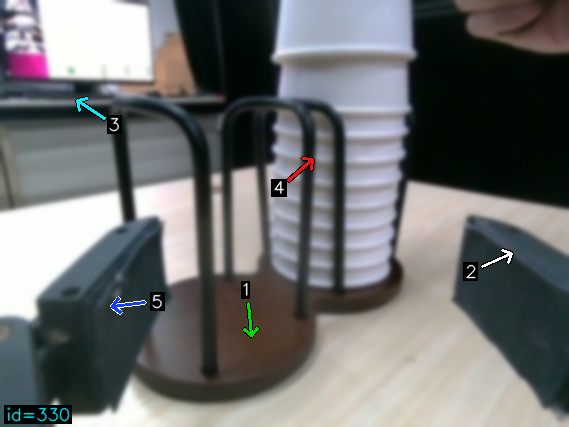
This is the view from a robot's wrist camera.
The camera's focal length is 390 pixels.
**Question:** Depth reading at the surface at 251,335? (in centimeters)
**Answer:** roughly 20.4 cm

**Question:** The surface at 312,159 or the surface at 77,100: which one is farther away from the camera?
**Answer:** the surface at 77,100

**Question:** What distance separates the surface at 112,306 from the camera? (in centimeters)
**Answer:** roughly 6.5 cm

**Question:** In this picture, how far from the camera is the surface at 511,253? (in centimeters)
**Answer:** roughly 8.0 cm

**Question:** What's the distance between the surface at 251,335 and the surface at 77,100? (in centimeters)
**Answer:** roughly 139.8 cm

